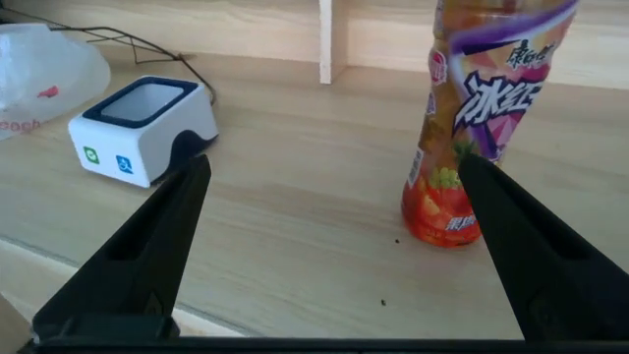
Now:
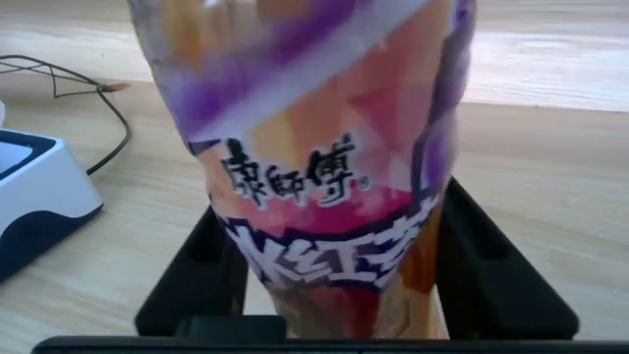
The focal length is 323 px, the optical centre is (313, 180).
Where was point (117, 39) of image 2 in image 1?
[189, 16]
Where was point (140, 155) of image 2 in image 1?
[228, 107]
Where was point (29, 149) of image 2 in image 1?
[181, 89]
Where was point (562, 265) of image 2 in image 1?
[549, 178]
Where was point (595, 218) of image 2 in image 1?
[576, 154]
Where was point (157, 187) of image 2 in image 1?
[251, 127]
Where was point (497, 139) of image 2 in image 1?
hidden
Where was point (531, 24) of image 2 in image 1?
hidden
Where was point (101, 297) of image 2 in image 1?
[239, 184]
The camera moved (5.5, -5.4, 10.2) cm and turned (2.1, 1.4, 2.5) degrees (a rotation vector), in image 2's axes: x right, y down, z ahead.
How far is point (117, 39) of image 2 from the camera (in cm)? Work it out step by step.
Match in image 1: (189, 16)
Lens distortion: small
Corrected for the turn = (189, 16) rotated by (-2.1, -1.4, -2.5) degrees = (175, 35)
Parallax in x = 175 - 117 = 58 px
Pixels from centre = 175 - 313 = -138 px
Depth = (focal length · move right - pixels from centre · move ahead) / parallax = (323 · 5.5 - (-138) · 10.2) / 58 = (1776.5 - (-1407.6)) / 58 = 3184.1 / 58 = 54.9 cm
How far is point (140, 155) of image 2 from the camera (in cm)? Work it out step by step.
Match in image 1: (228, 107)
Lens distortion: small
Corrected for the turn = (228, 107) rotated by (-2.1, -1.4, -2.5) degrees = (217, 123)
Parallax in x = 217 - 140 = 77 px
Pixels from centre = 217 - 313 = -96 px
Depth = (focal length · move right - pixels from centre · move ahead) / parallax = (323 · 5.5 - (-96) · 10.2) / 77 = (1776.5 - (-979.2)) / 77 = 2755.7 / 77 = 35.8 cm
